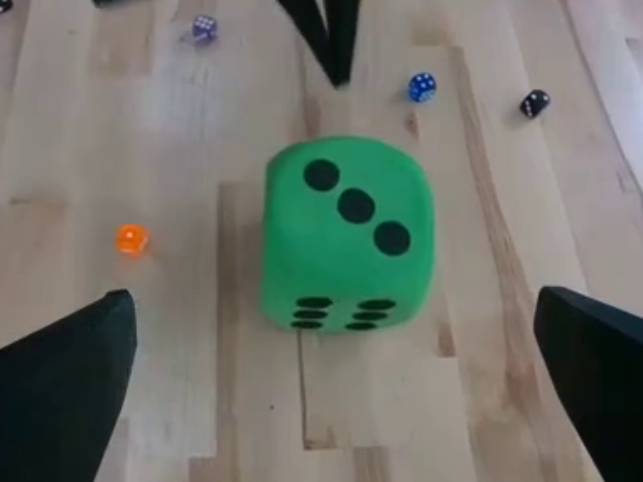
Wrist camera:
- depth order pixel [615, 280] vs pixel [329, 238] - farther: pixel [615, 280]
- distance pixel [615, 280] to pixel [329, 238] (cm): 20
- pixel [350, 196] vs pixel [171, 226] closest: pixel [350, 196]
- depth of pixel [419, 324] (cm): 31
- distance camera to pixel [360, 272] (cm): 24
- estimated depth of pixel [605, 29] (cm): 42
